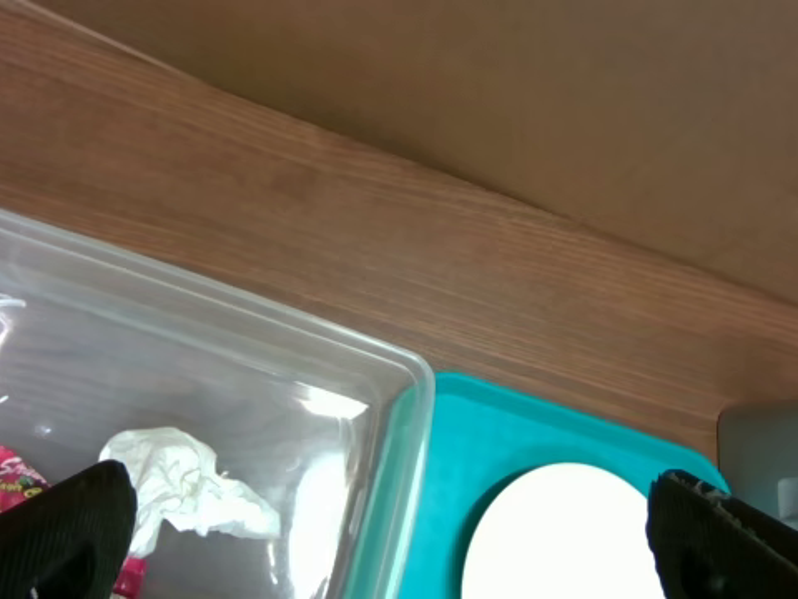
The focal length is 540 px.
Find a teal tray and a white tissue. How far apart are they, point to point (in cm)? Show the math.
Teal tray: pixel (504, 433), depth ~ 43.1 cm
White tissue: pixel (205, 501), depth ~ 31.9 cm
Difference across the image ~ 20.1 cm
Depth difference = 43.1 - 31.9 = 11.2 cm
Straight-line distance = sqrt(difference across the image**2 + depth difference**2) = sqrt(20.1**2 + 11.2**2) = 23.0 cm
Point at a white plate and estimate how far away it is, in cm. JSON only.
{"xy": [561, 534], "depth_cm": 41.2}
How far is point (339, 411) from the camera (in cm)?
39.9
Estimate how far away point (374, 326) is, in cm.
43.8
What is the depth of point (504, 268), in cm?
49.5
